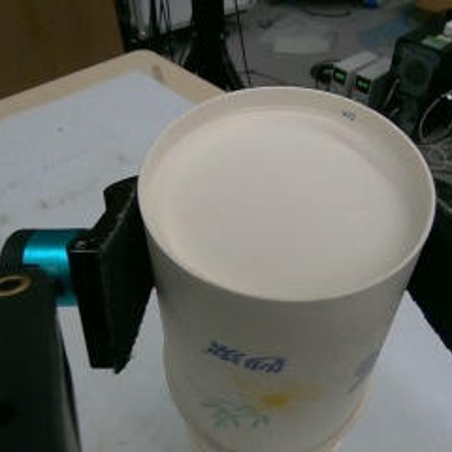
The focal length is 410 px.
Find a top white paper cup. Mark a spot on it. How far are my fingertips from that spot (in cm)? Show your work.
Where the fingertips would meet: at (275, 249), depth: about 11.2 cm
Top white paper cup: at (283, 274), depth: about 7.8 cm
Ahead = object depth - fingertip depth = 7.8 - 11.2 = -3.4 cm
Right of the fingertips: about -0.1 cm
Down from the fingertips: about 0.3 cm
Distance = sqrt(ahead^2 + right^2 + down^2) = sqrt((-3.4)^2 + (-0.1)^2 + 0.3^2) = 3.4 cm
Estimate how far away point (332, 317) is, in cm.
7.4
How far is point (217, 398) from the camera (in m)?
0.10
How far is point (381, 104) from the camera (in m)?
1.66
